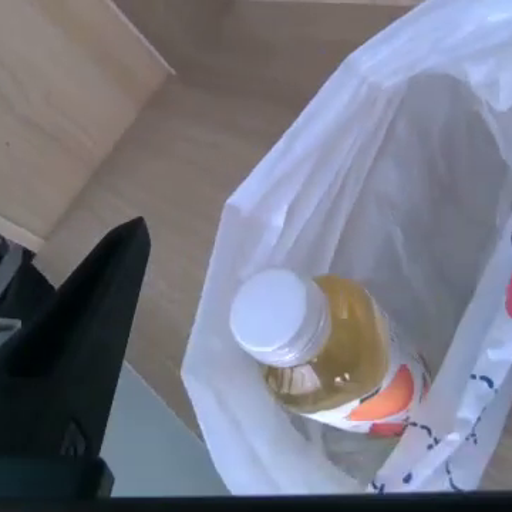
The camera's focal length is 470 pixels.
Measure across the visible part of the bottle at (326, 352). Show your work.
True size ≈ 6.2 cm
Endpoints: (275, 395), (380, 310)
Size in pixels = √((380 − 275)² + (395 − 310)²) = 135 px
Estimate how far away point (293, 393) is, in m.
0.206
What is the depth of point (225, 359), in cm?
32.3
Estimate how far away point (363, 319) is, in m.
0.209
